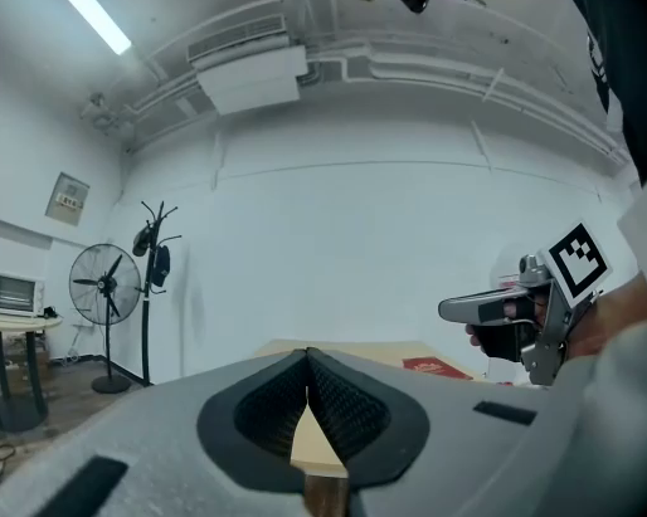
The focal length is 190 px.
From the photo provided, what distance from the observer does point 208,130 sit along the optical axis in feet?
5.553

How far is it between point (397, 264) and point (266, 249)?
0.936 metres

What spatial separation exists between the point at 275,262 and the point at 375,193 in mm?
911

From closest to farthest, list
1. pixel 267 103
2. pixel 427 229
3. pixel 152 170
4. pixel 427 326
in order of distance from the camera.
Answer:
pixel 427 326, pixel 427 229, pixel 267 103, pixel 152 170

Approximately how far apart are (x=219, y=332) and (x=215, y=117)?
2.310m

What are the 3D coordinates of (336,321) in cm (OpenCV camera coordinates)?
(9.2, 41.7, 123.2)

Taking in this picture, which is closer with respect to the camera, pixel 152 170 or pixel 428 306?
pixel 428 306

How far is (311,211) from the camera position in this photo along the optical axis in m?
1.390

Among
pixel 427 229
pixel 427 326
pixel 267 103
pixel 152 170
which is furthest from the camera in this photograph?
pixel 152 170

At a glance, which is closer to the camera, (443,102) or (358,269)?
(358,269)

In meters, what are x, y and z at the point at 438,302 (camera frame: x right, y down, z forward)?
(0.787, 0.298, 1.202)

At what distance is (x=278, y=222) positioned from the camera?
1.394m

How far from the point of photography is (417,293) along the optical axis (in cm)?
122.6

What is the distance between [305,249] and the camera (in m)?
1.339

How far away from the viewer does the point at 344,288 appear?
126.9 cm

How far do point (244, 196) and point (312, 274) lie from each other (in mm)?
879

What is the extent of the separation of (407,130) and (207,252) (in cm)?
206.8

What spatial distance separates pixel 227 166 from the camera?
1553mm

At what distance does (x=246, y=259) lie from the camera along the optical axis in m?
1.358

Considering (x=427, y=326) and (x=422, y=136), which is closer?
(x=427, y=326)

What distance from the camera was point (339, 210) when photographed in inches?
54.16

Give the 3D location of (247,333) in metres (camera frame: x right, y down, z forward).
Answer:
(-0.540, 0.553, 1.251)

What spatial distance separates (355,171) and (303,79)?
97.1 cm
